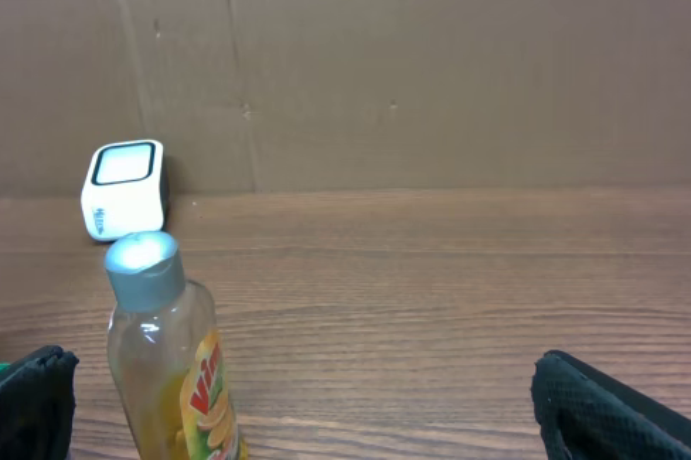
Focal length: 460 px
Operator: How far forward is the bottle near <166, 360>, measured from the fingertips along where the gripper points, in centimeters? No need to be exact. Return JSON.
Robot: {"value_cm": 8}
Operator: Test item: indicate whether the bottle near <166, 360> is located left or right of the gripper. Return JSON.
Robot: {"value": "left"}
